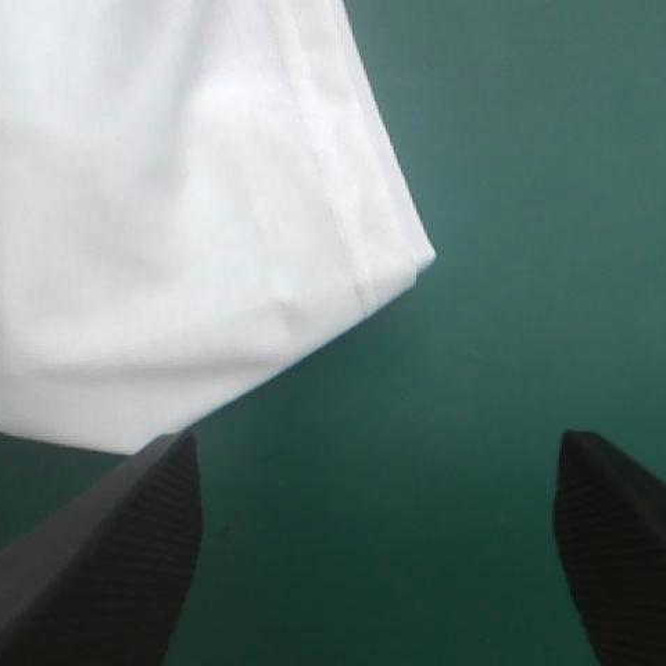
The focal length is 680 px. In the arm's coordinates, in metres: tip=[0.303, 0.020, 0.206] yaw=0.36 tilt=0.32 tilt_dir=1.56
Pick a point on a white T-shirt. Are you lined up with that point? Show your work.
White T-shirt: at (168, 204)
Where the gripper would land: (326, 365)
Offset right in the picture: about -0.054 m
Offset up in the picture: about 0.056 m
Picture right, in the arm's axes = (cos(yaw), sin(yaw)) = (cos(0.36), sin(0.36)) = (0.936, 0.352)
Picture up, in the arm's axes = (-sin(yaw), cos(yaw)) = (-0.352, 0.936)
Move = offset right * picture right + offset up * picture up = -0.054 * (0.936, 0.352) + 0.056 * (-0.352, 0.936) = (-0.070, 0.033) m
Target = tip + move = (0.303, 0.020) + (-0.070, 0.033) = (0.233, 0.053) m
Length of the move = sqrt((-0.070)^2 + 0.033^2) = 0.077 m
Lined up (within 0.02 m)? 0.077 >= 0.02, so no
